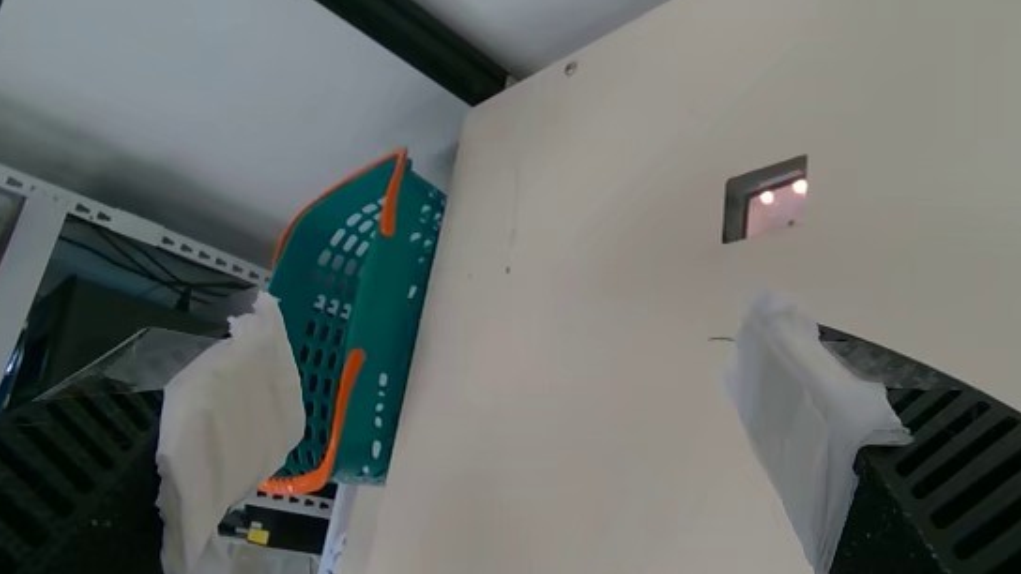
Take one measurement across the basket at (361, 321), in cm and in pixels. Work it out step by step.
Real size ≈ 37.7 cm
Opposite edges: (303, 492), (374, 164)
Size in pixels = √((374 − 303)² + (492 − 164)²) = 336 px
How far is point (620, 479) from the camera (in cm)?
50.3
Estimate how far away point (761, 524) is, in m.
0.419
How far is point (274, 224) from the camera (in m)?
1.297
